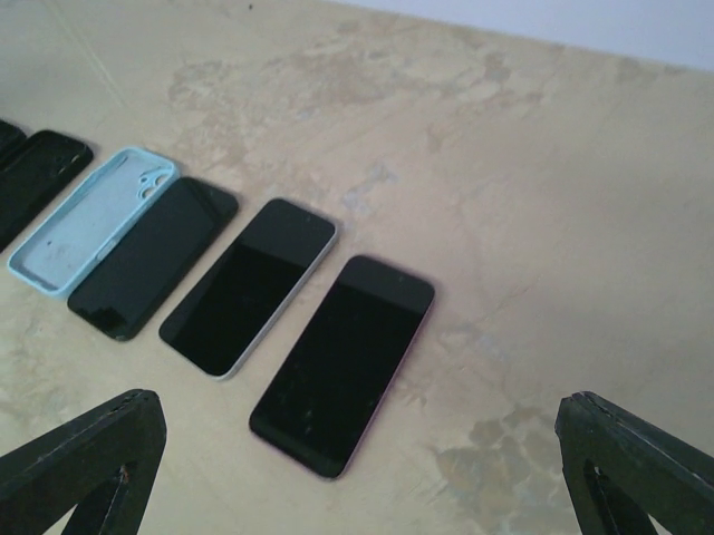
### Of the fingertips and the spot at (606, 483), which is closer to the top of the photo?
the fingertips

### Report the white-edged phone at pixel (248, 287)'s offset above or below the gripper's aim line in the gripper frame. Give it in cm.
8.6 centimeters down

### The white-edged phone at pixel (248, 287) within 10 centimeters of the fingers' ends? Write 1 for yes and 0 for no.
0

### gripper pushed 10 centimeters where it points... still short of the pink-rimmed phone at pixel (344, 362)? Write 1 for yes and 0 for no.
1

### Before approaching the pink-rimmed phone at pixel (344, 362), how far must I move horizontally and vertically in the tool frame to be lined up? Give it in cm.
1.1 centimeters left and 11.2 centimeters down

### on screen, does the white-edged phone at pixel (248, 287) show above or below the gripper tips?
above

